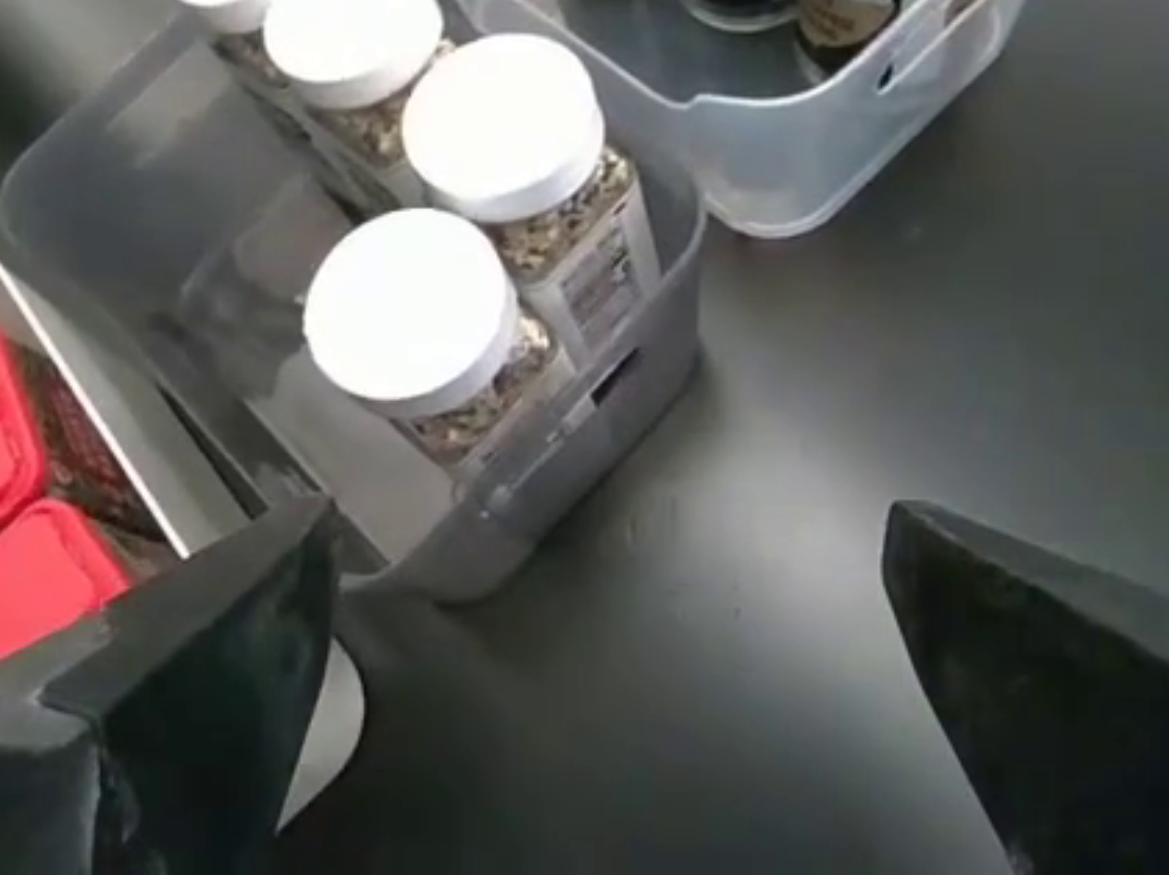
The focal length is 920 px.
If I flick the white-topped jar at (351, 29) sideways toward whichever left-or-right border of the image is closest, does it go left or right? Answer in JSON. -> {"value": "left"}
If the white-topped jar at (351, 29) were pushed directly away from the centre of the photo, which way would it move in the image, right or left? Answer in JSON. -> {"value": "left"}
